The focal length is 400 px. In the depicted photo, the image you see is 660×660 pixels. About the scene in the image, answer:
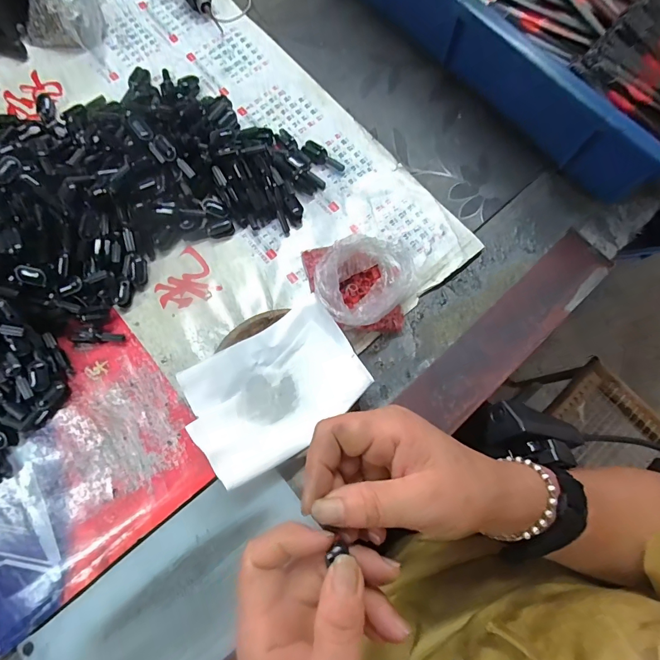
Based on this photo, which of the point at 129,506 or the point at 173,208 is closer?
the point at 129,506

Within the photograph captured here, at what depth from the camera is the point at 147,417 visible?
0.308 metres

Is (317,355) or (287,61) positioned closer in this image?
(317,355)

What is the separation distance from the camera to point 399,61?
15.97 inches

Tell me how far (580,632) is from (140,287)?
378 millimetres

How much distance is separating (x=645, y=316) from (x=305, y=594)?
108.7cm

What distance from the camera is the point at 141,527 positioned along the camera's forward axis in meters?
0.287

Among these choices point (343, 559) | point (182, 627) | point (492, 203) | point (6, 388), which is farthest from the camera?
point (492, 203)

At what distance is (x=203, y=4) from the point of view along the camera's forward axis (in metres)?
0.394

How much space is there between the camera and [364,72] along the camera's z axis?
39.7cm

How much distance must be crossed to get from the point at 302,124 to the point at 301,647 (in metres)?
0.396

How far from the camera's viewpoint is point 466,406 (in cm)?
31.2

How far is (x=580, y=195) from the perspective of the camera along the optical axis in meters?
0.357

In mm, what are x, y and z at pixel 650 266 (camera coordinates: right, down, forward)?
(848, -169, 1055)

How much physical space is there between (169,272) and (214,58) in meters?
0.230

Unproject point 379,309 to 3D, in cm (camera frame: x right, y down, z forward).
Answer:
(3.8, -1.6, 30.4)

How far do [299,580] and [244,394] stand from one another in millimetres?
137

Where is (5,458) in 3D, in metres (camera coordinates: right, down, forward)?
(-0.241, 0.095, 0.296)

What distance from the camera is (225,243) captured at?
0.347 metres

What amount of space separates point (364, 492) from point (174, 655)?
0.192 metres

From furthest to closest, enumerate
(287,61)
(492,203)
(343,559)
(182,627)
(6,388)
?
(287,61)
(492,203)
(6,388)
(182,627)
(343,559)

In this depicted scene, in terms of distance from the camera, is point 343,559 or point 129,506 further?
point 129,506

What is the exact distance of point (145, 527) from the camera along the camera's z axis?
28.7 cm
